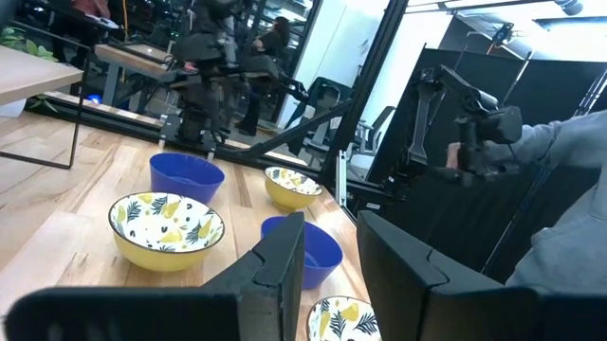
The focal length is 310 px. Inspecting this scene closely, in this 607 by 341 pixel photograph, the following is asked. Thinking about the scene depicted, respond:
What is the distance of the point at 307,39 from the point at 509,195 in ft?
10.96

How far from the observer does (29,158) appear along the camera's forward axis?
45.7 centimetres

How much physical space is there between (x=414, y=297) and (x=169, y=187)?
1.534 ft

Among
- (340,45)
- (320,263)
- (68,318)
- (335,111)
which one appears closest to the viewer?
(68,318)

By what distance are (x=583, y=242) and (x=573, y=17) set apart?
420.1 cm

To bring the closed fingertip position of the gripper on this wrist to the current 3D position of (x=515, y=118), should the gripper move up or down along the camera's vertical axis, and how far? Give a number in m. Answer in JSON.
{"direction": "up", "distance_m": 0.117}

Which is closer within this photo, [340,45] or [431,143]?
[431,143]

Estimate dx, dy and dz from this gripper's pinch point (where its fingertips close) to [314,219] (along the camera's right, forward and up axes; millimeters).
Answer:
(8, 525, -75)

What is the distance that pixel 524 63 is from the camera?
2213 millimetres

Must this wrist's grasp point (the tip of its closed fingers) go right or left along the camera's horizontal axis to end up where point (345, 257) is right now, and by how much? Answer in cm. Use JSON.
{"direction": "right", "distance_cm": 6.0}

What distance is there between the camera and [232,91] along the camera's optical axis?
498 mm

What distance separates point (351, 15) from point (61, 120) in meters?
4.42

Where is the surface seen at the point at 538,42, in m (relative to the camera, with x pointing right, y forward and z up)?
(2.818, 3.678, 1.596)

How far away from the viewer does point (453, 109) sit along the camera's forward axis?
8.438 ft

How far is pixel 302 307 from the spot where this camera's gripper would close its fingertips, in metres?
0.31

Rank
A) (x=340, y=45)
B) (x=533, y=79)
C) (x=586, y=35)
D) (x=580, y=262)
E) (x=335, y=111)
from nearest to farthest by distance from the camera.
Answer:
(x=580, y=262), (x=335, y=111), (x=533, y=79), (x=586, y=35), (x=340, y=45)

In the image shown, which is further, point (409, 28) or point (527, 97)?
point (409, 28)

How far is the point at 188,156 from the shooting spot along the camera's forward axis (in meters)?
0.57

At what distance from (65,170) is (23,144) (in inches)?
3.79

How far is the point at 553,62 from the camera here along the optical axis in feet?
6.67

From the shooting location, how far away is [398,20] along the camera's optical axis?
74.4 centimetres

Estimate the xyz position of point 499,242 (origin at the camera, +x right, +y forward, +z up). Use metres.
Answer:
(1.389, 2.182, -0.490)

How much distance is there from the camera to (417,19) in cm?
377.4

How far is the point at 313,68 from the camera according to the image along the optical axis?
14.700ft

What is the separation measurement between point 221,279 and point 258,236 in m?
0.45

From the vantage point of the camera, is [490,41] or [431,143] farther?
[490,41]

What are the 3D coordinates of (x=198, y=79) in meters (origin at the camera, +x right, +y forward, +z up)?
(-0.168, 0.483, 0.150)
